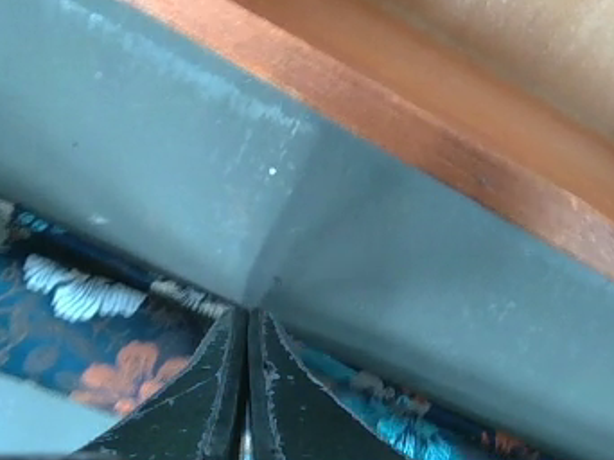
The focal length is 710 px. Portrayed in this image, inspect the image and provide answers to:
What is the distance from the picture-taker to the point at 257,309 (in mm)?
143

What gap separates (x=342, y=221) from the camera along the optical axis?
5.70 inches

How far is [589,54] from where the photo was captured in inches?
4.68

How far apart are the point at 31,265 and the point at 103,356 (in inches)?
0.97

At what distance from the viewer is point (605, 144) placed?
0.393ft

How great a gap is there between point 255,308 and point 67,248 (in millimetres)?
43

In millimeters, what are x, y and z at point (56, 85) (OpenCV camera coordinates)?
(-52, -30, 144)

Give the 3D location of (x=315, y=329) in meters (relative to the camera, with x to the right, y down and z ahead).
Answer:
(0.002, 0.022, 0.157)

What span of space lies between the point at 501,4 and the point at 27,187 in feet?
0.35

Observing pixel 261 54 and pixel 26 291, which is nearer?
pixel 261 54

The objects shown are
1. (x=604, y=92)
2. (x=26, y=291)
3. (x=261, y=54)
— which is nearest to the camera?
(x=261, y=54)

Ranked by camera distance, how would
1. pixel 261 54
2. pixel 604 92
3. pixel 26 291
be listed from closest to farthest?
pixel 261 54 < pixel 604 92 < pixel 26 291

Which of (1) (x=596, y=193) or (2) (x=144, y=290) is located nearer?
(1) (x=596, y=193)

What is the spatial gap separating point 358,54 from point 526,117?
0.03 metres

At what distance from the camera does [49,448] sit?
0.626 ft

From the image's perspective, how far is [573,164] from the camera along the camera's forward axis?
97mm

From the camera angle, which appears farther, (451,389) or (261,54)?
(451,389)

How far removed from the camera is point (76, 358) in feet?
0.48

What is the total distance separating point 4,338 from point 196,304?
41 millimetres

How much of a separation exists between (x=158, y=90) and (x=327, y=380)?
69 millimetres

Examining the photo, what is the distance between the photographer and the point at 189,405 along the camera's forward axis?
0.09m

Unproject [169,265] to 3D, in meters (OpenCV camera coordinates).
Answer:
(-0.031, 0.008, 0.157)

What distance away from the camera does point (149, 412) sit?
89mm
